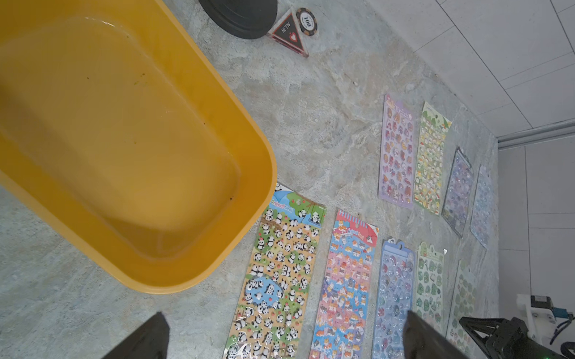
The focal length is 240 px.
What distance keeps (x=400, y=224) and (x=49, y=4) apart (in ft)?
1.650

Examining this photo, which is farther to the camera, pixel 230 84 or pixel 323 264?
pixel 323 264

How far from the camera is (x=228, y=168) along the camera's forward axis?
28.2 cm

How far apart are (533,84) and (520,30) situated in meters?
0.165

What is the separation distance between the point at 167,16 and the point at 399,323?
0.493 m

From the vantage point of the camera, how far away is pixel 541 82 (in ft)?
1.866

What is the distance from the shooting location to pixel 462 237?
0.539 metres

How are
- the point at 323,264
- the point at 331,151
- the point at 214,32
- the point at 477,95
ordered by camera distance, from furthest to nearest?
1. the point at 477,95
2. the point at 331,151
3. the point at 323,264
4. the point at 214,32

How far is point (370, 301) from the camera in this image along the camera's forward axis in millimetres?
371

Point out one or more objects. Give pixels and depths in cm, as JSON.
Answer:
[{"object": "yellow storage box", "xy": [261, 167], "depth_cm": 26.0}]

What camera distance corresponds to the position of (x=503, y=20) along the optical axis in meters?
0.479

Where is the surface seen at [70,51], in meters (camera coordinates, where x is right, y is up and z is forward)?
(-0.193, 0.108, 0.218)

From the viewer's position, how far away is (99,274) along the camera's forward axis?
21.0 cm

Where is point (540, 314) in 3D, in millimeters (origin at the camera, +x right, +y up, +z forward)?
(453, -225, 429)

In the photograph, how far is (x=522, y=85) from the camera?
58.5 cm

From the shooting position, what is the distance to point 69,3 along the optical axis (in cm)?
21.2

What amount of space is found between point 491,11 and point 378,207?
428mm

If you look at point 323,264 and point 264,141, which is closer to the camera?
point 264,141
